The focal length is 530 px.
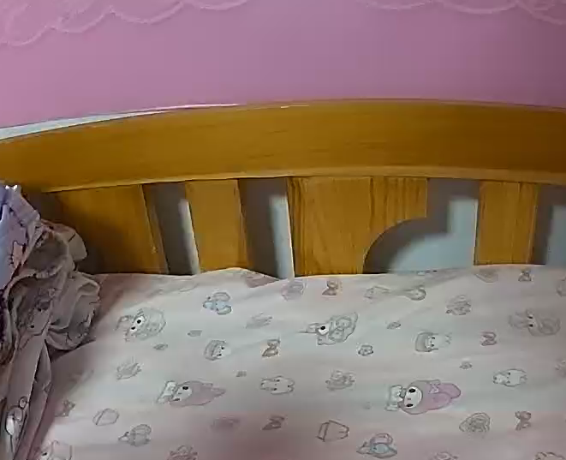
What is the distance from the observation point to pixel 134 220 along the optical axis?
0.486 metres

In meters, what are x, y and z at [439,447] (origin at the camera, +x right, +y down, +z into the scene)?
(0.094, 0.129, 0.289)

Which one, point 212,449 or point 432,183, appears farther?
point 432,183

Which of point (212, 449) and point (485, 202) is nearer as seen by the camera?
point (212, 449)

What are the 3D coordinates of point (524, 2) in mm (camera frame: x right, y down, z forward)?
(187, -191, 367)

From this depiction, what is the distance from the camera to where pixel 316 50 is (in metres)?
0.425

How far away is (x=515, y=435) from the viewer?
28.4cm

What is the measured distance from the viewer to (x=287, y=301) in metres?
0.430

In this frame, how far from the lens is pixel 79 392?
14.55 inches

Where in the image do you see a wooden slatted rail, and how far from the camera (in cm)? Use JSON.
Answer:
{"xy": [402, 143], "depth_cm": 40.2}

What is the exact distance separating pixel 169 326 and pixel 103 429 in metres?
0.111

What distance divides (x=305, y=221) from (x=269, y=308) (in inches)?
3.12

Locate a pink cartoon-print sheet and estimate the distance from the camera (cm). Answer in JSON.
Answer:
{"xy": [359, 426], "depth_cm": 31.6}

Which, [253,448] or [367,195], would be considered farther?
[367,195]

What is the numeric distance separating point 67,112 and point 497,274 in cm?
43.2

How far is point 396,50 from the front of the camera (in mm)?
409

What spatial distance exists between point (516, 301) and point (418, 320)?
82mm

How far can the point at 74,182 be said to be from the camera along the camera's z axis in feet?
1.584

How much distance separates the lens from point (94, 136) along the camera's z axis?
459mm
